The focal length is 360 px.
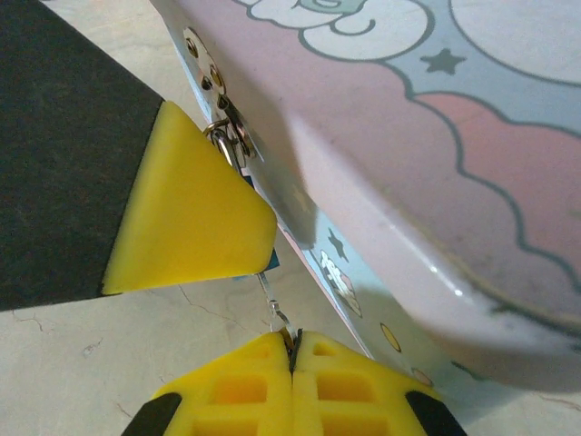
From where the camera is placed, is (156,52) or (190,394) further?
(156,52)

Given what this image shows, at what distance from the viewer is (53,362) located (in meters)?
0.170

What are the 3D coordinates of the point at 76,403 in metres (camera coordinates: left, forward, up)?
(0.092, 0.155, -0.081)

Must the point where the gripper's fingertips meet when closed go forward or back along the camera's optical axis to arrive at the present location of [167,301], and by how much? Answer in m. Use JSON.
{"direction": "forward", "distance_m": 0.072}

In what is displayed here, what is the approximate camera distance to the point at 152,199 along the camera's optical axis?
61 mm

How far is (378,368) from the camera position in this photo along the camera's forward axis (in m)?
0.072

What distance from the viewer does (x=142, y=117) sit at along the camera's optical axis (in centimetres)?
6.2

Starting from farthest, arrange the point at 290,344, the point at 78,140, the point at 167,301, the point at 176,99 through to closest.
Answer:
1. the point at 176,99
2. the point at 167,301
3. the point at 290,344
4. the point at 78,140

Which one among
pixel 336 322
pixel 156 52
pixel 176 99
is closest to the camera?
pixel 336 322

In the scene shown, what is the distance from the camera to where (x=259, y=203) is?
8.4 cm

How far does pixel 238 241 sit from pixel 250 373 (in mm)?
27

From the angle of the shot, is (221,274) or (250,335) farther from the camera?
(250,335)

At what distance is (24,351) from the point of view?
179mm

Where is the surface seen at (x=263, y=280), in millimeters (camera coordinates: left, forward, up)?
(9, 143, -24)

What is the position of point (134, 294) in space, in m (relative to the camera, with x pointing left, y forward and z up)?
(0.074, 0.173, -0.037)

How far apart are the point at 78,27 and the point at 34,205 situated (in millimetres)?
415

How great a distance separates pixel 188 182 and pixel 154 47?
27.5cm

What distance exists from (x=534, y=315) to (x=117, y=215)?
0.058 metres

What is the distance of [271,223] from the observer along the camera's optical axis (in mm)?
89

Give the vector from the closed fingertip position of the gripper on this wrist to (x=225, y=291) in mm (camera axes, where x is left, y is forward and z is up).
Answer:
(28, 64, 4)

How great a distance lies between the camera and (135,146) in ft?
0.199

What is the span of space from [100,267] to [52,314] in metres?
0.164

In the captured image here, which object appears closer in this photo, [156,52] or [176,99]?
[176,99]

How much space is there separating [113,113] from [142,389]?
0.128 meters

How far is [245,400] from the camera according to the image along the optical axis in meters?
0.073

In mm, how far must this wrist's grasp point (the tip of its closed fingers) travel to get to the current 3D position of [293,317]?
47

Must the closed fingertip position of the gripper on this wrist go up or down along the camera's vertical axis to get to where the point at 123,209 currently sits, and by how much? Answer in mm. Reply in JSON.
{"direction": "up", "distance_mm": 37}
